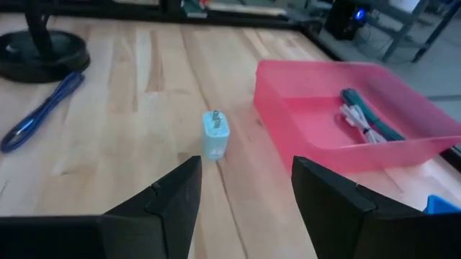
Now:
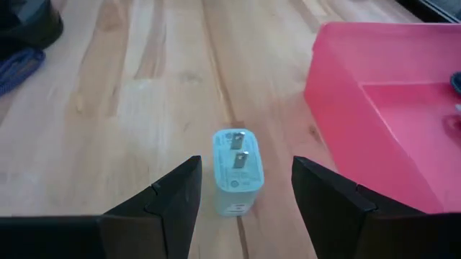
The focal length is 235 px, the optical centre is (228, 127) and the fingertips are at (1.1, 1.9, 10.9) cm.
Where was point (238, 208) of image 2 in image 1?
[216, 152]
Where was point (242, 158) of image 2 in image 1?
[218, 122]
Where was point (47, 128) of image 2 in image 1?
[96, 120]
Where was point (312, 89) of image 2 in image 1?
[258, 99]
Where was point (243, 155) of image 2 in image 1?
[219, 119]
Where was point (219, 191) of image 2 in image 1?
[207, 138]
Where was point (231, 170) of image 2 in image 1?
[213, 129]
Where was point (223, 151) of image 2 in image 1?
[208, 121]
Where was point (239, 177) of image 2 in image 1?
[217, 131]
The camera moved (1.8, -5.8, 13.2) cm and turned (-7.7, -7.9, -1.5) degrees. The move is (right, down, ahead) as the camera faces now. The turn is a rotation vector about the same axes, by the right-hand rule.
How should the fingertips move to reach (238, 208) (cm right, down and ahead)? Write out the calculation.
In image 1: (216, 152)
Lens distortion: small
Corrected for the turn = (216, 152) rotated by (7.7, 7.9, 1.5) degrees = (248, 120)
Parallax in y = 120 − 208 = -88 px
Pixels from centre = 120 − 127 = -7 px
Depth = (focal length × move down − pixels from centre × move ahead) ÷ parallax = (235 × (-5.8) − (-7) × 13.2) ÷ (-88) = (-1363 − (-92.4)) ÷ (-88) = -1270.6 ÷ (-88) = 14.4 cm
Right of the camera = (x − centre x) × depth ÷ focal length = (238 − 228) × 14.4 ÷ 235 = 0.6 cm
Down from the camera = (y − centre y) × depth ÷ focal length = (208 − 127) × 14.4 ÷ 235 = 5.0 cm
From the fingertips = (right, down, depth) − fingertips = (0.6, 5.0, 14.4) − (1.1, 1.9, 10.9) = (-0.5, 3.1, 3.5) cm
If I closed now, would that point be between the fingertips? no
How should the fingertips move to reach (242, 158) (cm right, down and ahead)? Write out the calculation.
In image 1: (218, 122)
Lens distortion: small
Corrected for the turn = (218, 122) rotated by (7.7, 7.9, 1.5) degrees = (251, 90)
Parallax in y = 90 − 158 = -68 px
Pixels from centre = 90 − 127 = -37 px
Depth = (focal length × move down − pixels from centre × move ahead) ÷ parallax = (235 × (-5.8) − (-37) × 13.2) ÷ (-68) = (-1363 − (-488.4)) ÷ (-68) = -874.6 ÷ (-68) = 12.9 cm
Right of the camera = (x − centre x) × depth ÷ focal length = (242 − 228) × 12.9 ÷ 235 = 0.8 cm
Down from the camera = (y − centre y) × depth ÷ focal length = (158 − 127) × 12.9 ÷ 235 = 1.7 cm
From the fingertips = (right, down, depth) − fingertips = (0.8, 1.7, 12.9) − (1.1, 1.9, 10.9) = (-0.3, -0.2, 2.0) cm
If I closed now, would that point be between the fingertips? no
